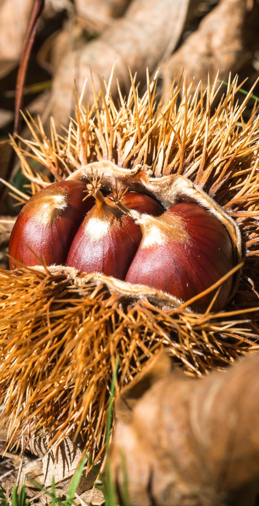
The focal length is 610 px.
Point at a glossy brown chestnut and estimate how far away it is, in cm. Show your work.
Pixel: (184, 255)
Edges: (138, 221), (230, 287)
Size in the image = √((230 − 138)² + (287 − 221)²) = 113 px
Actual size ≈ 3.0 cm
Depth = focal length × actual size / size in the image = 610 × 3.0 / 113 = 16.2 cm
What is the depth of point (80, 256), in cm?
16.4
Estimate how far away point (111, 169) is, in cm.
18.1
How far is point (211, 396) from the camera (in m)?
0.121
